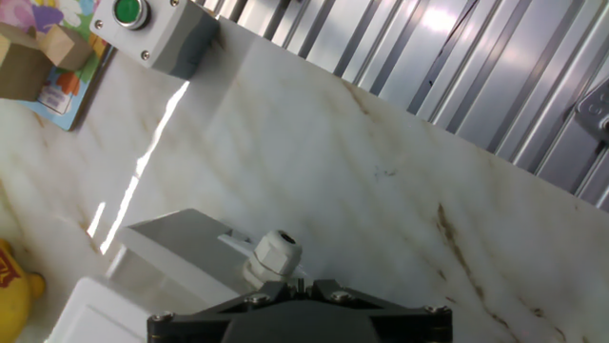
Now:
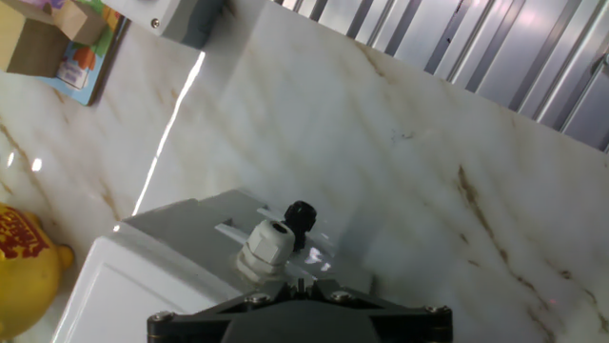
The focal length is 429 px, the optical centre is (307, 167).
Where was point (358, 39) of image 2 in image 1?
[344, 78]
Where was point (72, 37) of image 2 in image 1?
[57, 63]
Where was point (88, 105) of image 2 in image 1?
[69, 130]
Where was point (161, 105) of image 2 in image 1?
[145, 133]
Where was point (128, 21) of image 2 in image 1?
[115, 49]
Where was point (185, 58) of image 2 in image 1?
[171, 88]
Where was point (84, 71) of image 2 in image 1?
[67, 97]
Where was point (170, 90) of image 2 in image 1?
[156, 119]
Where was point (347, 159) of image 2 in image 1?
[331, 193]
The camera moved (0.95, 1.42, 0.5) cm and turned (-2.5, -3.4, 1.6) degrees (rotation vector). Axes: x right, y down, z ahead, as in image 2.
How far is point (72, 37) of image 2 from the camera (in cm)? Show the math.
Same point in image 1: (57, 63)
Lens distortion: small
With the camera's turn undone = (57, 63) rotated by (2.5, 3.4, -1.6) degrees = (85, 53)
Shift in y = 53 - 37 = 16 px
Pixels from centre = 53 - 167 = -114 px
Depth = (focal length * move down - pixels from centre * move ahead) / shift = (429 * 1.42 - (-114) * 0.5) / 16 = (609.18 - (-57)) / 16 = 666.18 / 16 = 41.6 cm
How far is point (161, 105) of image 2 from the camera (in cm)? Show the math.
Same point in image 1: (145, 133)
Lens distortion: small
With the camera's turn undone = (145, 133) rotated by (2.5, 3.4, -1.6) degrees = (172, 119)
Shift in y = 119 - 105 = 14 px
Pixels from centre = 119 - 167 = -48 px
Depth = (focal length * move down - pixels from centre * move ahead) / shift = (429 * 1.42 - (-48) * 0.5) / 14 = (609.18 - (-24)) / 14 = 633.18 / 14 = 45.2 cm
